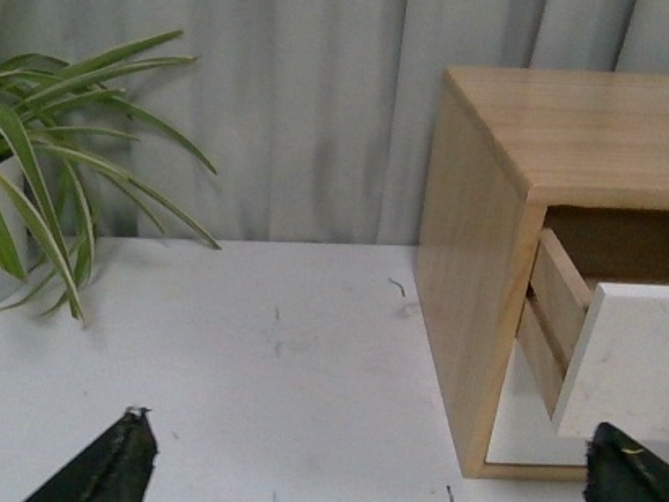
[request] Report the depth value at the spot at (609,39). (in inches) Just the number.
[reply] 24.3
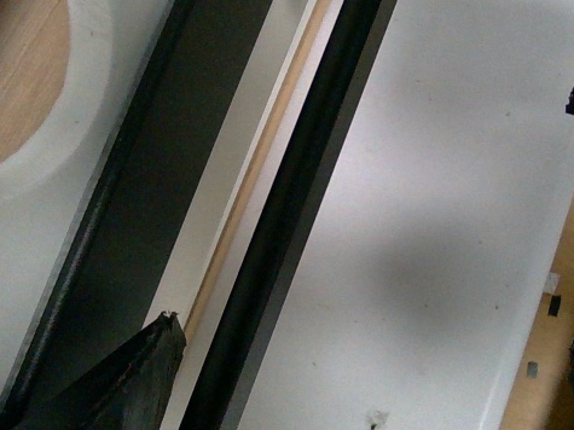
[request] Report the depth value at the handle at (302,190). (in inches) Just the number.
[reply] 3.7
